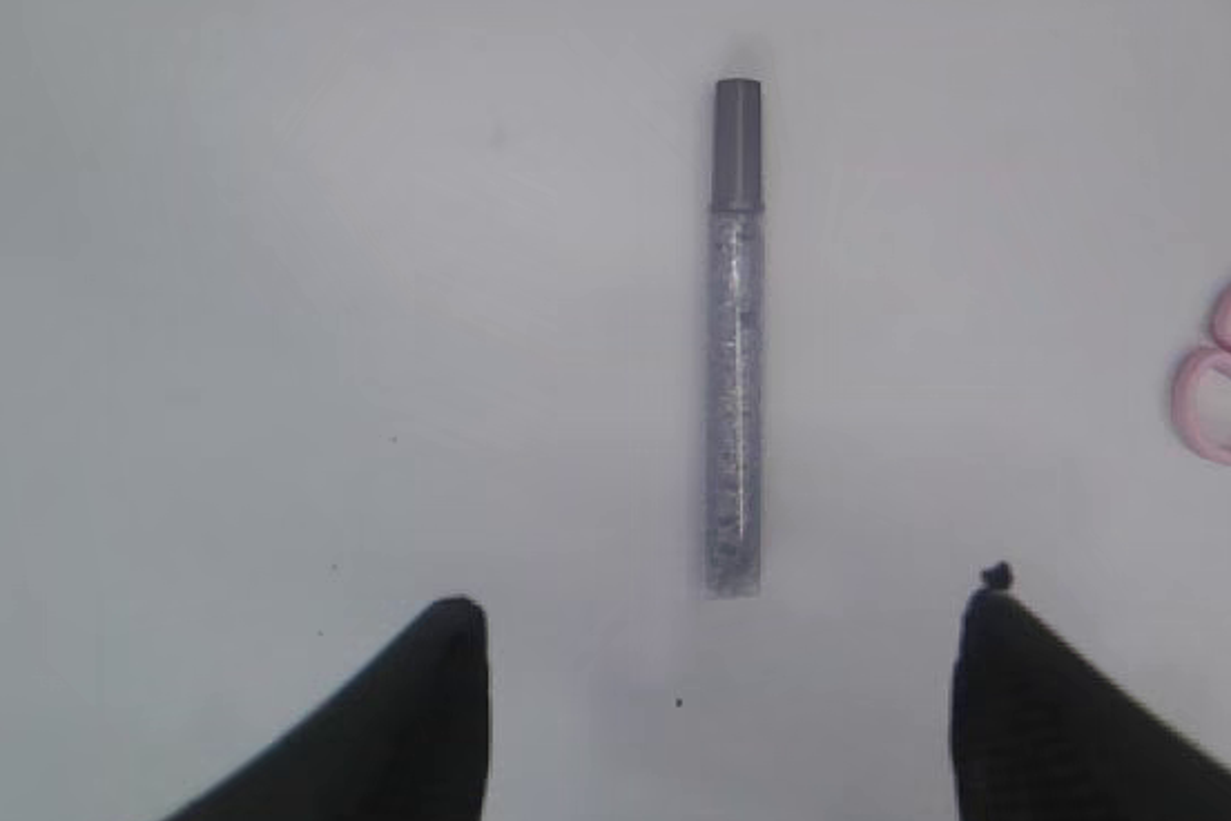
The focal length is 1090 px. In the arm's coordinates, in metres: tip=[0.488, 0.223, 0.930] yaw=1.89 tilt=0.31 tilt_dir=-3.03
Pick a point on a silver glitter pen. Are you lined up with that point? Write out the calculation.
Silver glitter pen: at (737, 186)
Going straight down, the gripper lands at: (671, 481)
Offset right in the picture ≈ 0.015 m
Offset up in the picture ≈ 0.074 m
Picture right, in the arm's axes = (cos(yaw), sin(yaw)) = (cos(1.89), sin(1.89)) = (-0.314, 0.949)
Picture up, in the arm's axes = (-sin(yaw), cos(yaw)) = (-0.949, -0.314)
Move = offset right * picture right + offset up * picture up = 0.015 * (-0.314, 0.949) + 0.074 * (-0.949, -0.314) = (-0.075, -0.009) m
Target = tip + move = (0.488, 0.223) + (-0.075, -0.009) = (0.413, 0.214) m
Distance to move = sqrt((-0.075)^2 + (-0.009)^2) = 0.076 m
Lined up (within 0.02 m)? 0.076 >= 0.02, so no
